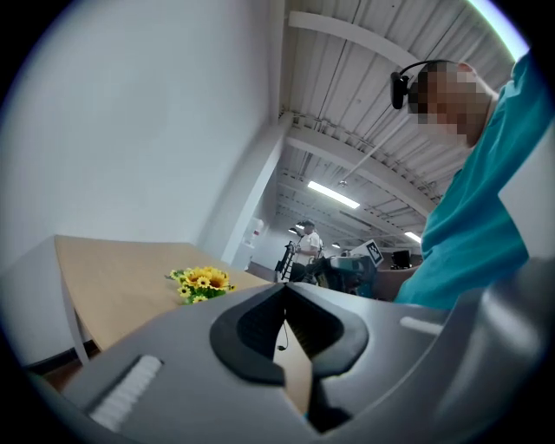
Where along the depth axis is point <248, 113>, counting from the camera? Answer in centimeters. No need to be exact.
approx. 104 cm

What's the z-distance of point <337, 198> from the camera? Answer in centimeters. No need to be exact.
approx. 255 cm

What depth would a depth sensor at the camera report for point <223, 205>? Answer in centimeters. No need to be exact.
approx. 142 cm

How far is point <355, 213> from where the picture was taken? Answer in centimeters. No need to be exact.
approx. 381 cm

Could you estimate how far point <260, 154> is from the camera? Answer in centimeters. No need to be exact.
approx. 155 cm

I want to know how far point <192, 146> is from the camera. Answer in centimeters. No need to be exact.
approx. 67 cm

